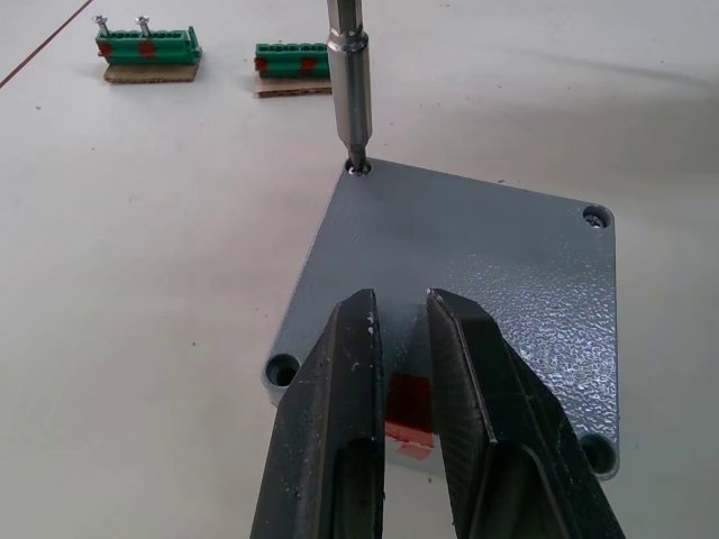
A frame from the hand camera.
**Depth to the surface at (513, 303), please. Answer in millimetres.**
107 millimetres

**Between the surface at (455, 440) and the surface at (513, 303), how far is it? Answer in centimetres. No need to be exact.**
5 centimetres

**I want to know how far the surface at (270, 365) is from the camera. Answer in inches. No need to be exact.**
4 inches

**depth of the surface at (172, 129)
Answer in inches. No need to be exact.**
8 inches

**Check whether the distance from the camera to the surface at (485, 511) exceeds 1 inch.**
yep

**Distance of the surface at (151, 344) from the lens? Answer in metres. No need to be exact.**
0.16 metres

